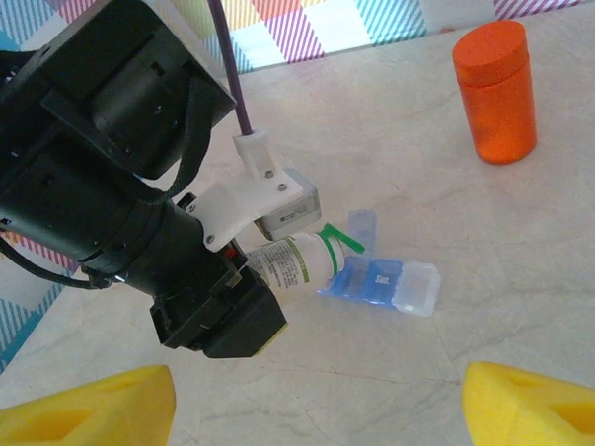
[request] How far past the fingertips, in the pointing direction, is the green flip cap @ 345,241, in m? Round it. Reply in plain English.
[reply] Measured along the approach axis, the fingertips are short of the green flip cap @ 345,241 by 0.22 metres.
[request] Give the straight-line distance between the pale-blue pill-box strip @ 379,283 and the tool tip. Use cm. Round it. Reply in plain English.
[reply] The Euclidean distance from the gripper fingertips to the pale-blue pill-box strip @ 379,283 is 23 centimetres.
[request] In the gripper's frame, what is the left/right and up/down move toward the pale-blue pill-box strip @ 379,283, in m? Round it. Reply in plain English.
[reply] The sideways and vertical offset from the gripper's axis to the pale-blue pill-box strip @ 379,283 is 0.05 metres to the right and 0.10 metres down.
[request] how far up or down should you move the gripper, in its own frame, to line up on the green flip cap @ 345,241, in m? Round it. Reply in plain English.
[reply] The up/down offset of the green flip cap @ 345,241 from the tool axis, in the gripper's own frame, is 0.07 metres down.
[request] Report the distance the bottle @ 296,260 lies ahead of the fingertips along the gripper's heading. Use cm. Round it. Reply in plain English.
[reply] Counting only the direction the gripper points, the bottle @ 296,260 is ahead of the jaw tips by 19 centimetres.
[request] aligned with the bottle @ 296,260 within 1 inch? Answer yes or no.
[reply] No
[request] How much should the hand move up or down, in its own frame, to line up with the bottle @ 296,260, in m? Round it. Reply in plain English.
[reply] For the arm to point straight at the bottle @ 296,260, its up/down shift in the end effector's frame is 0.07 metres down.
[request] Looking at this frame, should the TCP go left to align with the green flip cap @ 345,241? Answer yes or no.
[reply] No
